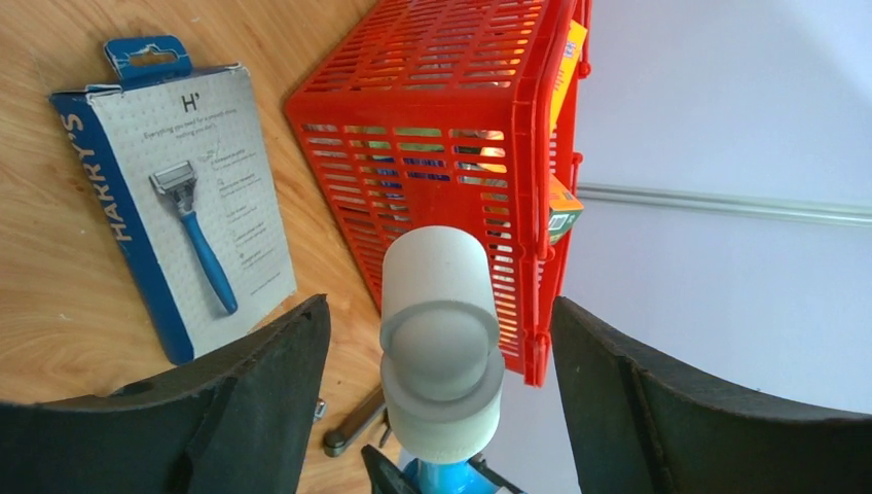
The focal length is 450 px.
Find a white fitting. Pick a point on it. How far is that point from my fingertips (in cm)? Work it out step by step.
Where the fingertips would meet: at (439, 303), depth ≈ 14.9 cm
White fitting: at (443, 365), depth ≈ 11.2 cm
Ahead = object depth - fingertip depth = 11.2 - 14.9 = -3.7 cm
Right of the fingertips ≈ 0.1 cm
Down from the fingertips ≈ 1.1 cm
Distance = √(ahead² + right² + down²) = √((-3.7)² + 0.1² + 1.1²) = 3.9 cm
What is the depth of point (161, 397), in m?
0.07
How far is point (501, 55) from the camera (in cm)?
33.7
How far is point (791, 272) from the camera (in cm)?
83.6
